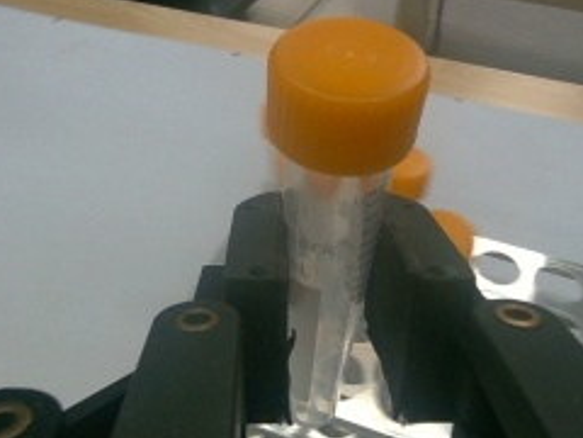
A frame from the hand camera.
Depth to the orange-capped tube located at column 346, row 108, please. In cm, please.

5.8 cm.

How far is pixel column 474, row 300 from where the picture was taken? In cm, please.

7.6 cm.

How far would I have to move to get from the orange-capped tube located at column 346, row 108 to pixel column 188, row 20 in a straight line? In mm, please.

575 mm.

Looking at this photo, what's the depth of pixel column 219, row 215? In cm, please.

33.9 cm.

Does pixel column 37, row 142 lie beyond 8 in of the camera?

Yes.

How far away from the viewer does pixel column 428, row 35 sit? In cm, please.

160.0 cm.

